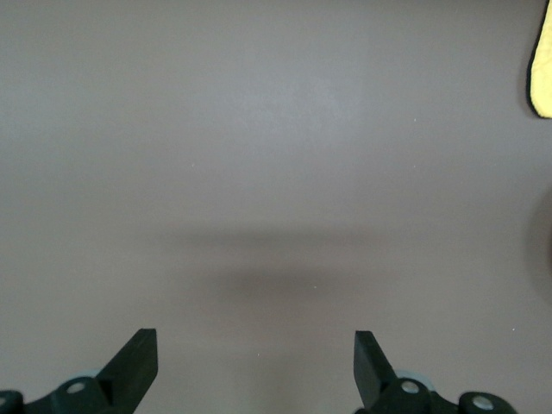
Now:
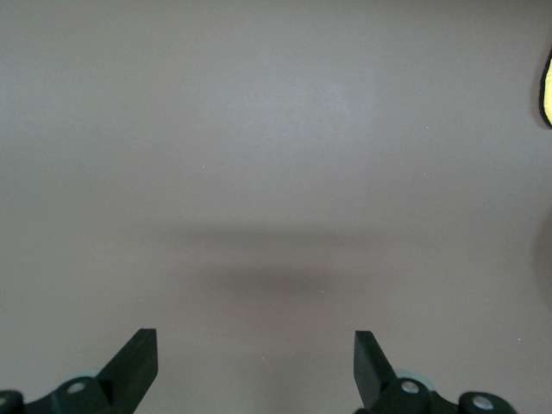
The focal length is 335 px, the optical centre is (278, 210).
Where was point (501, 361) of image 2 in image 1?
[497, 353]
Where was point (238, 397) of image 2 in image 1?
[234, 396]
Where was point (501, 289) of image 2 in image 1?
[495, 280]
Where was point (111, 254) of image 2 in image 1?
[103, 255]
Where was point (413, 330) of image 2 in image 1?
[408, 324]
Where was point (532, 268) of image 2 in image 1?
[525, 259]
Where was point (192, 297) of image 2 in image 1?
[185, 296]
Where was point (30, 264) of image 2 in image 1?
[22, 267]
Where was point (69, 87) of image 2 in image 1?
[56, 89]
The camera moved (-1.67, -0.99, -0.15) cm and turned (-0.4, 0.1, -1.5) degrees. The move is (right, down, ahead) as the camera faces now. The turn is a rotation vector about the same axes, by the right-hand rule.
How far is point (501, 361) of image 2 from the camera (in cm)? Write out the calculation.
Same point in image 1: (497, 353)
Lens distortion: small
Without the rotation = (497, 353) rotated by (0.4, -0.1, 1.5) degrees = (492, 356)
Shift in x = 492 - 501 = -9 px, too small to triangulate
Depth ~ 59.8 cm
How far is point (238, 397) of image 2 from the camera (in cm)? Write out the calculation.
Same point in image 1: (234, 396)
Lens distortion: small
Without the rotation = (234, 396) rotated by (0.4, -0.1, 1.5) degrees = (229, 392)
Shift in x = 229 - 238 = -9 px, too small to triangulate
Depth ~ 62.2 cm
